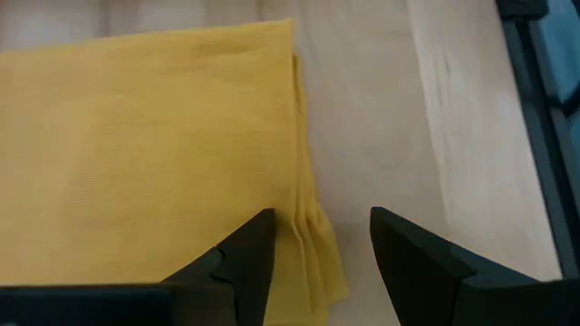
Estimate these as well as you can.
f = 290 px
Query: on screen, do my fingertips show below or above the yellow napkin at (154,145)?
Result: Below.
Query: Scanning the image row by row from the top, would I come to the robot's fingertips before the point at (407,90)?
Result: No.
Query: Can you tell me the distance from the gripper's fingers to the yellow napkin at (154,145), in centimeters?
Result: About 6.9 cm.
